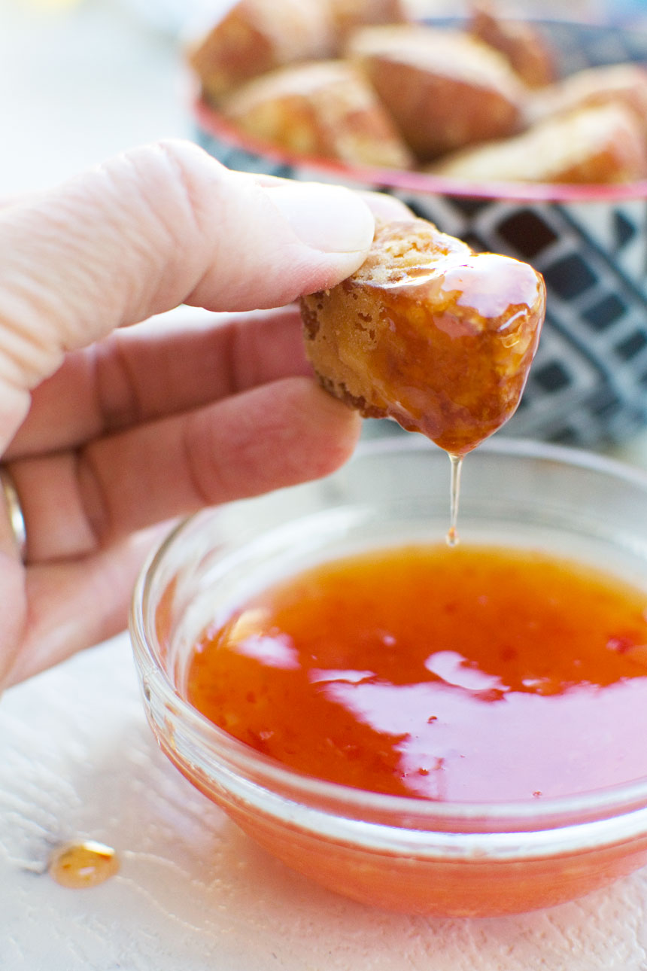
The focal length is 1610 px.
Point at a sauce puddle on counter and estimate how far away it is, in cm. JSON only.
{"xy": [83, 864], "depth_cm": 25.2}
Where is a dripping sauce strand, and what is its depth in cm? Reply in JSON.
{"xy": [454, 498], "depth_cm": 26.2}
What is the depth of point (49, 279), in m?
0.23
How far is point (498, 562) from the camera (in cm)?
30.3
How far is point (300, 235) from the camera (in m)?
0.24
